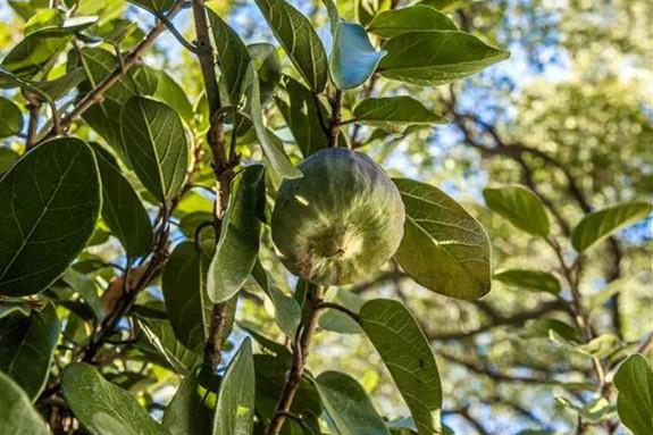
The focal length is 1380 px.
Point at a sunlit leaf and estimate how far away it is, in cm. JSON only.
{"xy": [436, 57], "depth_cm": 67.2}
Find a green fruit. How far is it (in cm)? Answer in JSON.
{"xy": [337, 218], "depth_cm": 60.2}
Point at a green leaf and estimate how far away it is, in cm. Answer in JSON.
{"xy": [239, 236], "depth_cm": 59.0}
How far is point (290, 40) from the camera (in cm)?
64.8
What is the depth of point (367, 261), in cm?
62.7
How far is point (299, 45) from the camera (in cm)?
65.2
